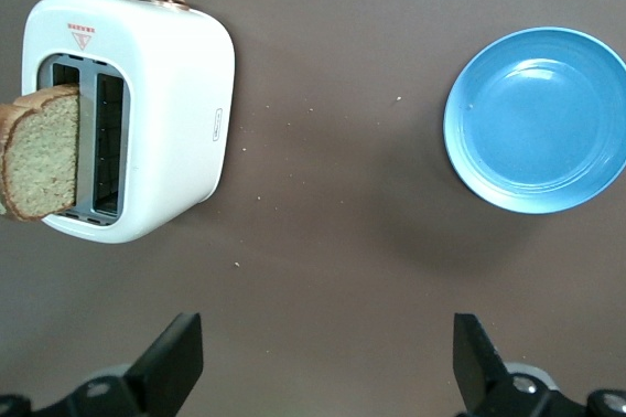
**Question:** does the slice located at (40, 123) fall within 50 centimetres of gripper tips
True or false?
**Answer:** true

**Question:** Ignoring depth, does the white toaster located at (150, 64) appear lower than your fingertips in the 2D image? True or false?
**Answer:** false

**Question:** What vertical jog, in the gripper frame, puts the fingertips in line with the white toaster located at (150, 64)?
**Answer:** up by 12.5 centimetres

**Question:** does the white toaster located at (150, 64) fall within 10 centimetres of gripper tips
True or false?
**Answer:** false

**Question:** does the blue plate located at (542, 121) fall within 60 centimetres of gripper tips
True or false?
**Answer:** true

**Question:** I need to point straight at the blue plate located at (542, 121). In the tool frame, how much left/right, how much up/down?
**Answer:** right by 21.3 centimetres, then up by 7.7 centimetres

